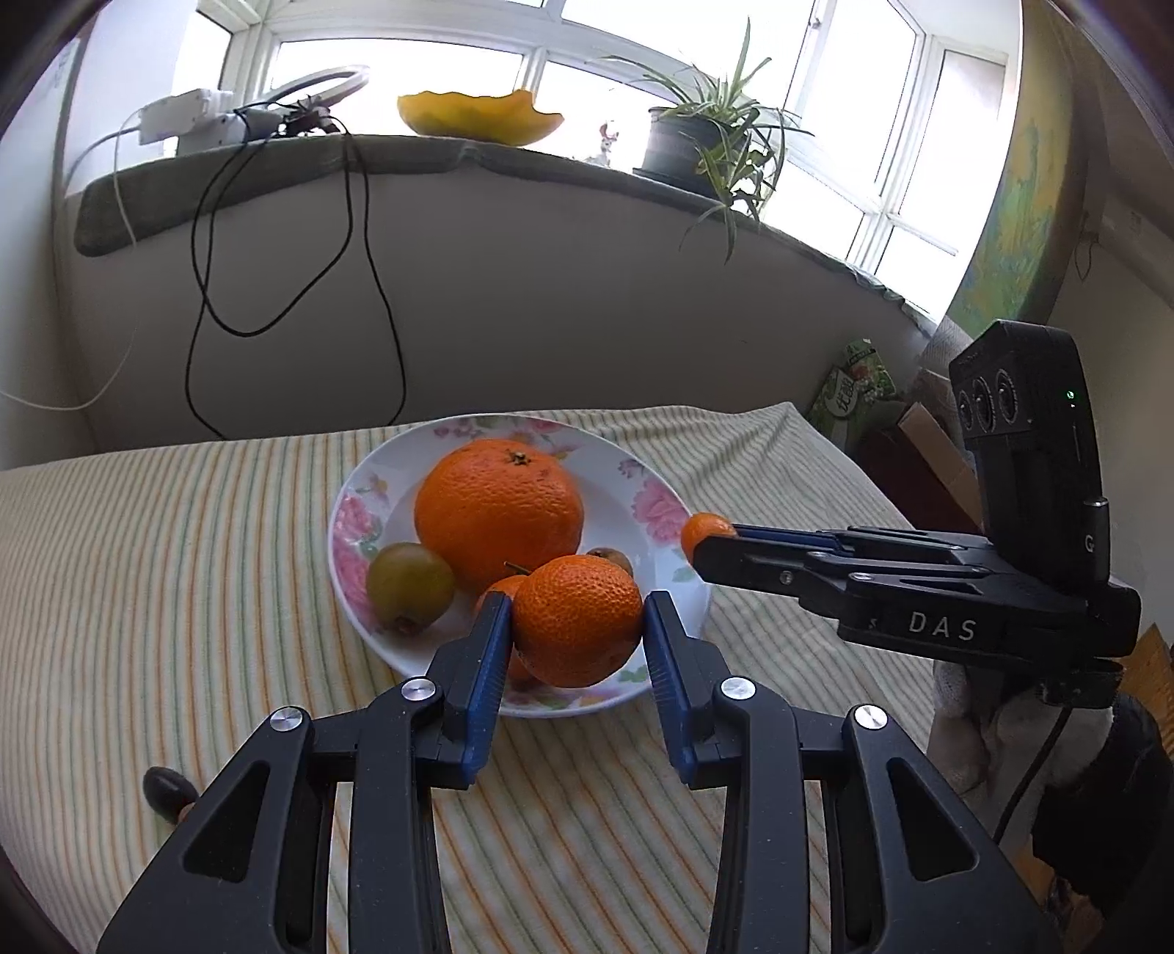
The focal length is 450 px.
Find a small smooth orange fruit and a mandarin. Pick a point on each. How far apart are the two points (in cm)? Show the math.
Small smooth orange fruit: pixel (704, 528), depth ~ 17.3 cm
Mandarin: pixel (577, 621), depth ~ 10.6 cm
Difference across the image ~ 5.2 cm
Depth difference = 17.3 - 10.6 = 6.7 cm
Distance = sqrt(difference across the image**2 + depth difference**2) = sqrt(5.2**2 + 6.7**2) = 8.5 cm
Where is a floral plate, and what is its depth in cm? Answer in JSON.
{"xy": [352, 543], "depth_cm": 17.5}
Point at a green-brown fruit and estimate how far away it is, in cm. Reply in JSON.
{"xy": [410, 583], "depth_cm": 14.8}
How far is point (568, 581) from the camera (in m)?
0.11
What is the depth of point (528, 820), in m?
0.13
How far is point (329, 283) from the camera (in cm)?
35.7
